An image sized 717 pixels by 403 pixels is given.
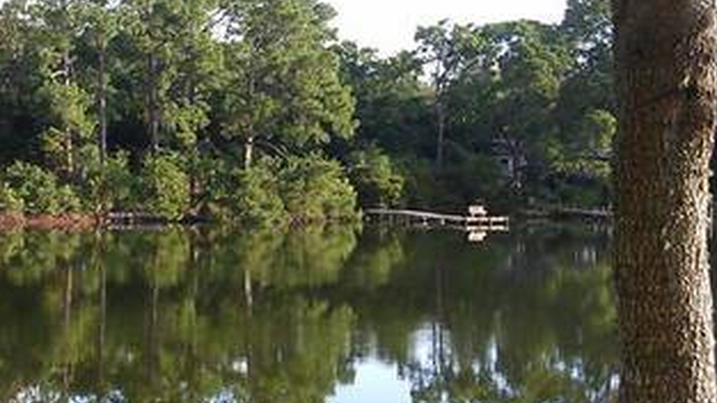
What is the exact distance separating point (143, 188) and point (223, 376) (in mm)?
23867

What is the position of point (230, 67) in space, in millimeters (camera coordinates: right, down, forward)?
(-3763, -3936, 34900)

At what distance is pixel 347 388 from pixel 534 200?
31118 millimetres

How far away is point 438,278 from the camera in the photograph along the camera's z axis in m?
19.6

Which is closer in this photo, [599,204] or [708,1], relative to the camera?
[708,1]

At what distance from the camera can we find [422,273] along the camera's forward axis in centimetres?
2041

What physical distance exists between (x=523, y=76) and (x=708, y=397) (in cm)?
3725

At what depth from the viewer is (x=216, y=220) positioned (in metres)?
34.6

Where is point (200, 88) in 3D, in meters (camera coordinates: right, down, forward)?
(-4.60, -3.31, 34.58)

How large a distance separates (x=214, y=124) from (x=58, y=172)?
574cm

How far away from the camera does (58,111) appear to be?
3224 cm

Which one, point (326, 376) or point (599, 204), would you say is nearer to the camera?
point (326, 376)

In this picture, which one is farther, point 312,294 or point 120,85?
point 120,85

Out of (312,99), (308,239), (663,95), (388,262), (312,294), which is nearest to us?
(663,95)

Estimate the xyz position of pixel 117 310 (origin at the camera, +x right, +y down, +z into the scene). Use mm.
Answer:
(-2882, 1310, 14101)

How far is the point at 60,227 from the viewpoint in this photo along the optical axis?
1223 inches

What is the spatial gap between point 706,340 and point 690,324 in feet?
0.13

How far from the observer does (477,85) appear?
132ft

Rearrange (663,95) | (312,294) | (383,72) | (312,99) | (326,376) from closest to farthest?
(663,95), (326,376), (312,294), (312,99), (383,72)

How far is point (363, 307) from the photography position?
15.5 meters

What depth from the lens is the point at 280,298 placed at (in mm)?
16142

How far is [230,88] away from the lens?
35.1 m

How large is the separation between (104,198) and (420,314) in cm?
1967
